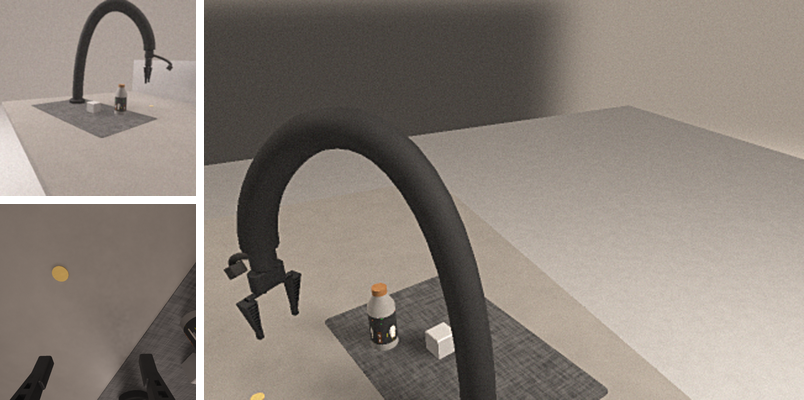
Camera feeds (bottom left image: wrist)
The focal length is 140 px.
- What is the depth value of the point at 70,237?
- 185 millimeters
- What depth does the camera see the coin at pixel 60,273 at?
- 209 millimeters
- The point at 57,208 vs the point at 125,292: is the first one farther from the camera? (Y/N)
- N
- How far is the point at 175,382 from where the picture was taken?
- 360 millimeters
- Judging by depth only, is the point at 14,366 nearer to the viewer than the point at 58,278? (Y/N)
- N
